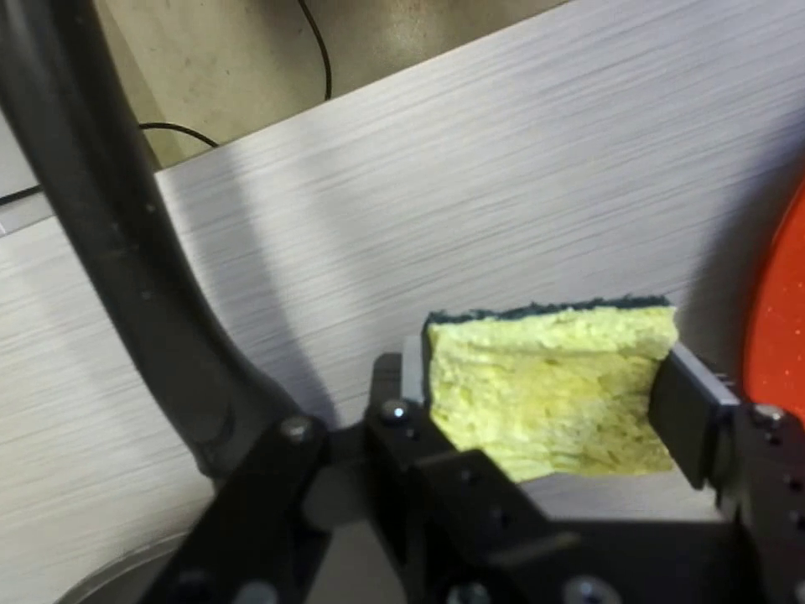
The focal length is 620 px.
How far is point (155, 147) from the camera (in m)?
1.153
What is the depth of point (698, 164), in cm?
21.9
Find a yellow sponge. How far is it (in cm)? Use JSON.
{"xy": [542, 370], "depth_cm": 15.7}
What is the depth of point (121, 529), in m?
0.286
